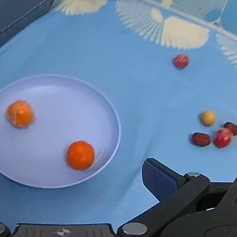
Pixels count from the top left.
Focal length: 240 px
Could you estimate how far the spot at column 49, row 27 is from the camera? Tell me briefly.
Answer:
Depth: 51 centimetres.
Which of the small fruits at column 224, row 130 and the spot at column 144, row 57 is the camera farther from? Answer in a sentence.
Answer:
The spot at column 144, row 57, it's more distant.
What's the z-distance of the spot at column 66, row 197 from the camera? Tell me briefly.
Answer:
Around 28 centimetres.
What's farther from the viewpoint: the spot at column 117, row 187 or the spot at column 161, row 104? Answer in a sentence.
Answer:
That would be the spot at column 161, row 104.
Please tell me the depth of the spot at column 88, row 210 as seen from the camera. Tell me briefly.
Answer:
About 27 centimetres.
